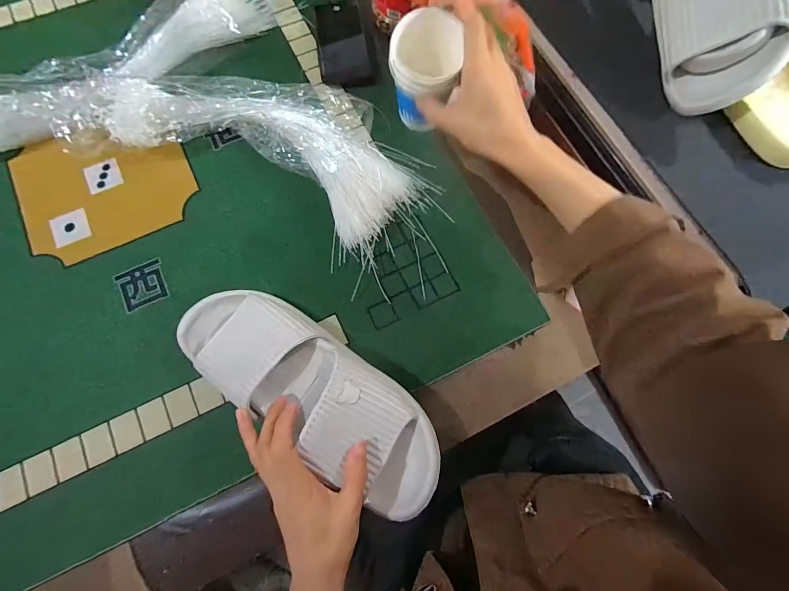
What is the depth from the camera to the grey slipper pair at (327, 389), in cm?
35.8
